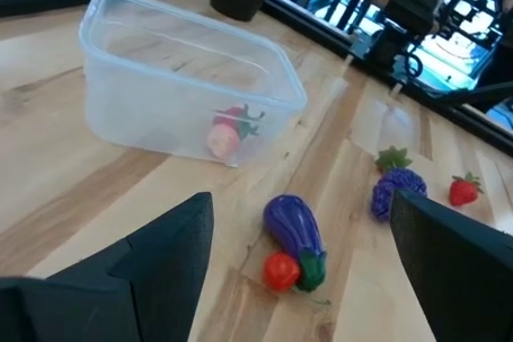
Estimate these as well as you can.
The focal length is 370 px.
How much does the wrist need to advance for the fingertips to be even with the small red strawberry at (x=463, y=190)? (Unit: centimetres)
30.7
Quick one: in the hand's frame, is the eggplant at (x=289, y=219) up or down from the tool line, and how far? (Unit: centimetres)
down: 9.4
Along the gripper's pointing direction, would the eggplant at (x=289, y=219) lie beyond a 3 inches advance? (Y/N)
Y
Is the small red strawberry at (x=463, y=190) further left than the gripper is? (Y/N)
N
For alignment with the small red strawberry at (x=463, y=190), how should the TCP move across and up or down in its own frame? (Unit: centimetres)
right: 23.4 / down: 15.3
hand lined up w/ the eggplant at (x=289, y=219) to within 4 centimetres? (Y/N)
N
